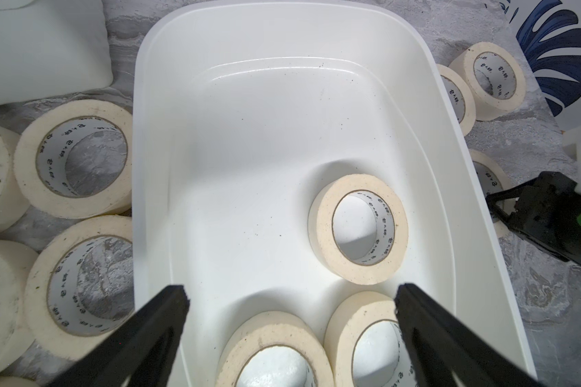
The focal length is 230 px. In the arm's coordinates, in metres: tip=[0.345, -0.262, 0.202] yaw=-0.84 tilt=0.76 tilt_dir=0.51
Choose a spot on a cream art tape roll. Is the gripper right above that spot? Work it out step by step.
Cream art tape roll: pixel (48, 141)
Where the gripper would land: (259, 259)
Error right in the image ~ -0.217 m
Error up in the image ~ 0.111 m
Image right, in the arm's axes = (cos(yaw), sin(yaw)) = (cos(-0.84), sin(-0.84)) = (0.667, -0.745)
Image up, in the arm's axes = (-sin(yaw), cos(yaw)) = (0.745, 0.667)
Move = error right * image right + error up * image up = -0.217 * (0.667, -0.745) + 0.111 * (0.745, 0.667) = (-0.062, 0.236) m
Goal = tip + move = (0.345, -0.262) + (-0.062, 0.236) = (0.283, -0.026) m
Length of the move = sqrt((-0.062)**2 + 0.236**2) = 0.244 m
Lined up (within 0.02 m)? 0.244 >= 0.02, so no
